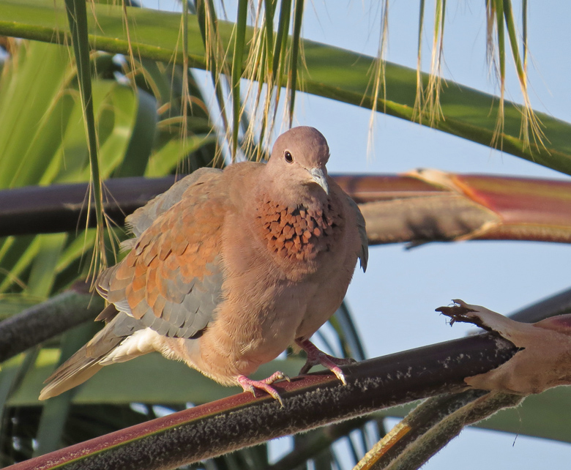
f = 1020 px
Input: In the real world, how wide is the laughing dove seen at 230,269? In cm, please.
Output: about 11.2 cm
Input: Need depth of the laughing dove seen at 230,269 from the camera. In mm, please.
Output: about 440 mm
